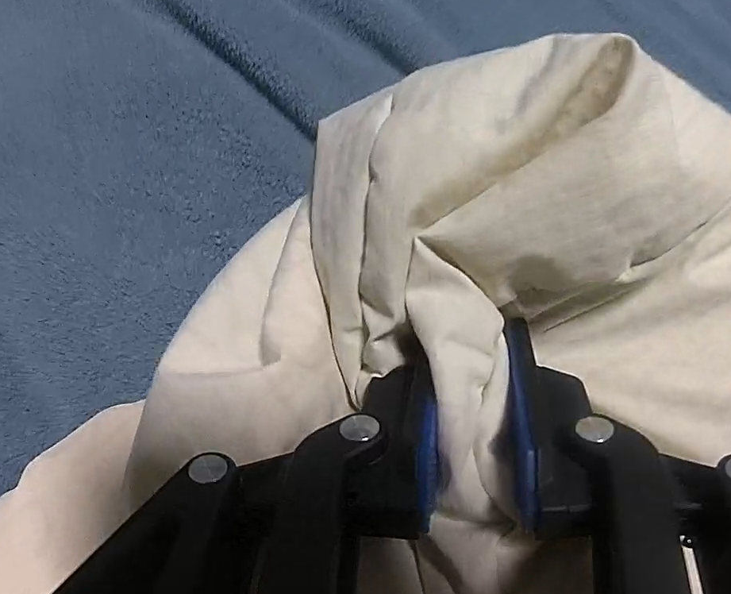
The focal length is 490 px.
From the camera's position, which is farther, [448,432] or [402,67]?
[402,67]

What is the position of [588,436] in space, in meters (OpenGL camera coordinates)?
(0.036, -0.025, -0.074)

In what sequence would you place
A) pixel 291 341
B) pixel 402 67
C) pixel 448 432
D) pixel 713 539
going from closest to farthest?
1. pixel 713 539
2. pixel 448 432
3. pixel 291 341
4. pixel 402 67

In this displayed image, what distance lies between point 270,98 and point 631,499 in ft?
0.596

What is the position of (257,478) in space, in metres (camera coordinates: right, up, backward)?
(-0.020, -0.033, -0.082)

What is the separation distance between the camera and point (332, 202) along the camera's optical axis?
12.6 centimetres

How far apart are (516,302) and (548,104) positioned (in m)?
0.048

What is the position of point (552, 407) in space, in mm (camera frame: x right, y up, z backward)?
(34, -22, -85)

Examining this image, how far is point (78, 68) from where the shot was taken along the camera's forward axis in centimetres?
17.0

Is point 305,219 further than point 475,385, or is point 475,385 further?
point 305,219

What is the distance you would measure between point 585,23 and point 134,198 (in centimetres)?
25.0

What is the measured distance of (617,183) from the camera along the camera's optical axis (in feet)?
0.321

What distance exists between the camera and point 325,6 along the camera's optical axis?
0.203m

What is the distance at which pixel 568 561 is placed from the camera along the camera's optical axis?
0.083 meters

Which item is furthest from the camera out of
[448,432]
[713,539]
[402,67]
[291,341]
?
[402,67]

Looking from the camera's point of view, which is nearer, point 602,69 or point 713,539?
point 713,539

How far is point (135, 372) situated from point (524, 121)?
0.132 meters

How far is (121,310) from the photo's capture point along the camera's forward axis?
14.6cm

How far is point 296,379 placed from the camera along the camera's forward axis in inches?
4.83

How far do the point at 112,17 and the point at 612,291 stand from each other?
23.6 centimetres

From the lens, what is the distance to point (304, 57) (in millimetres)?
192

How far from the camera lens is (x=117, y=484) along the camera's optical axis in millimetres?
120

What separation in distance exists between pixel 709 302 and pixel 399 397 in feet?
0.289
